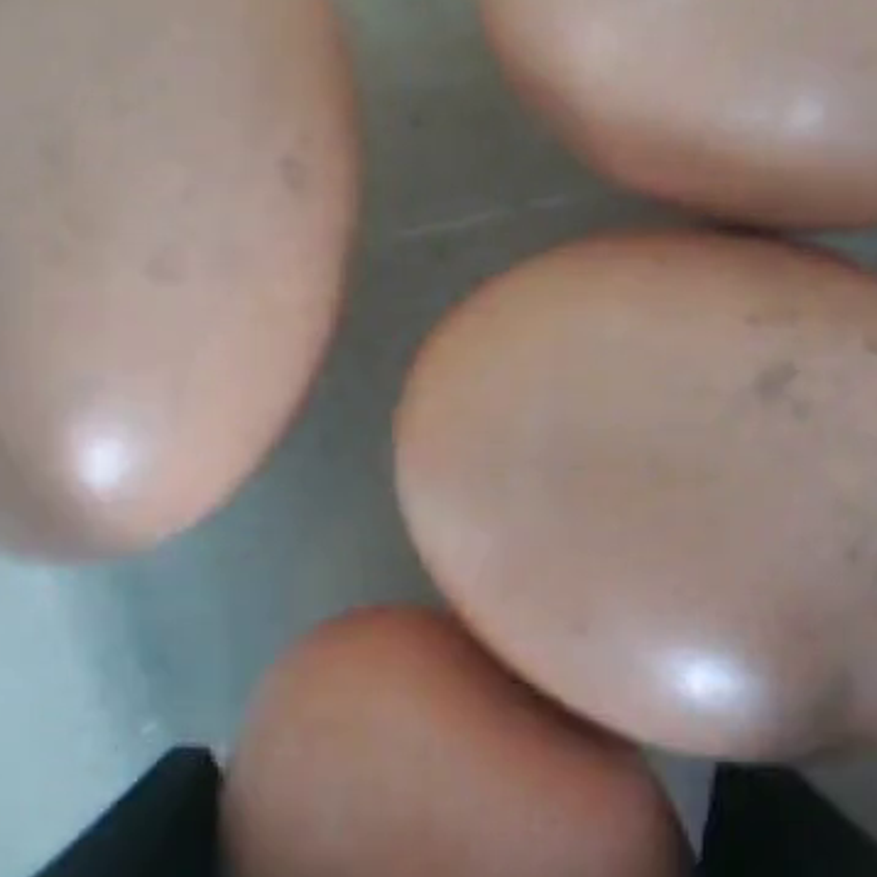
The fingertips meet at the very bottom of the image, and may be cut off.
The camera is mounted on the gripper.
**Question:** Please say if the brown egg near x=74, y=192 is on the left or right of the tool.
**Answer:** Left.

